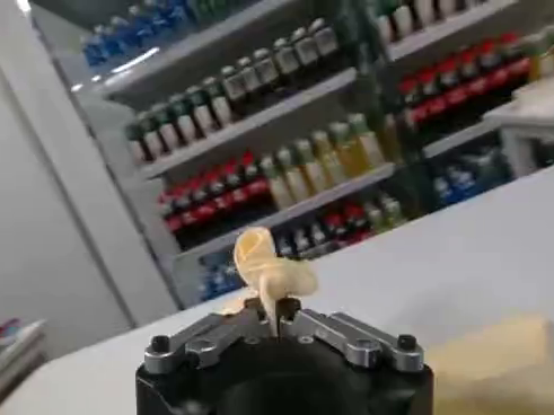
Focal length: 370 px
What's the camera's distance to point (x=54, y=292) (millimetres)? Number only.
2119
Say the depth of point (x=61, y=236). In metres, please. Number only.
2.049
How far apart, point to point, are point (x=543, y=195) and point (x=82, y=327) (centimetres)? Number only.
236.1
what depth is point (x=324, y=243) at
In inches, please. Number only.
55.0
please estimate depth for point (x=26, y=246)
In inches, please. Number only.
81.4
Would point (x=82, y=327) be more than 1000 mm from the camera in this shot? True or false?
true
